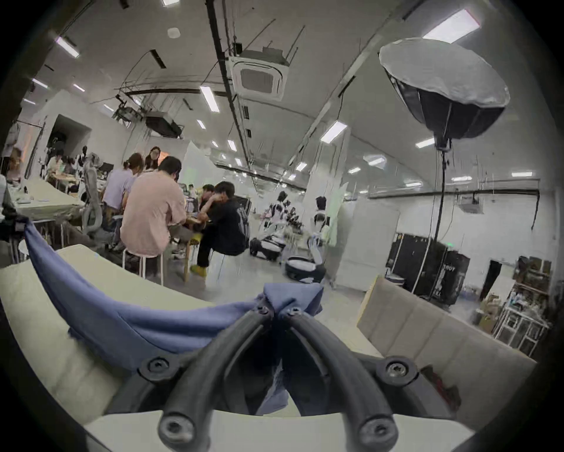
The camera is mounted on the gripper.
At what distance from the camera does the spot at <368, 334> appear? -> Depth: 0.74 m.
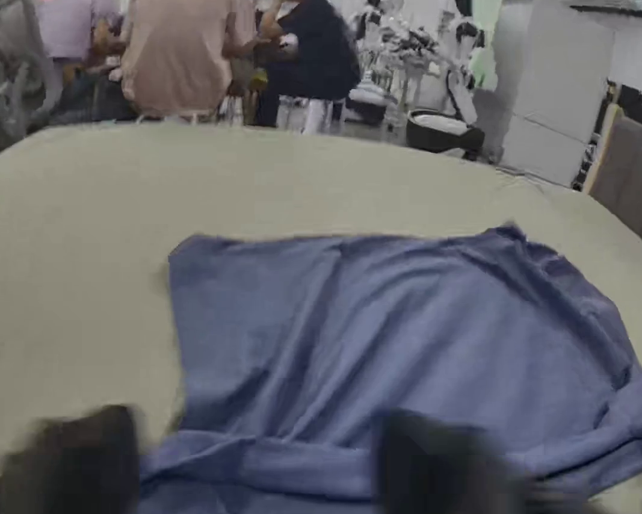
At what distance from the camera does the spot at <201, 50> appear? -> Depth: 1.05 m.
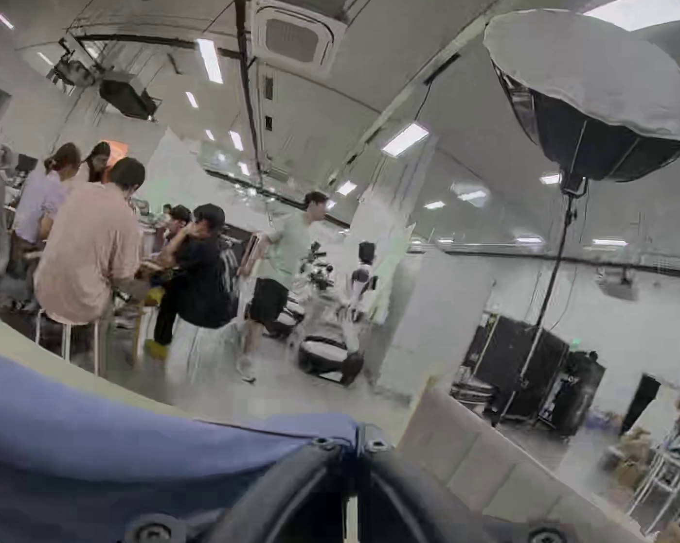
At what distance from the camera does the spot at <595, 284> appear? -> Depth: 4.49 m.
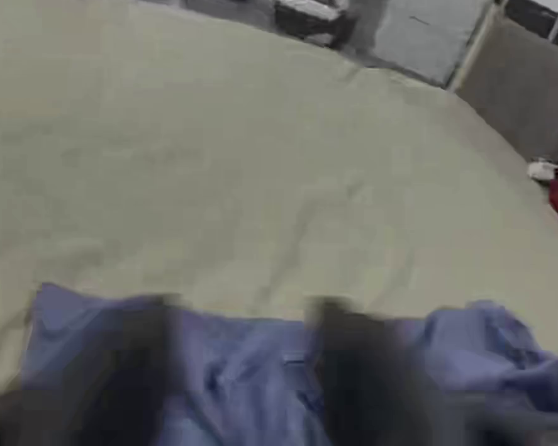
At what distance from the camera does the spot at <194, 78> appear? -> Depth: 0.51 m.
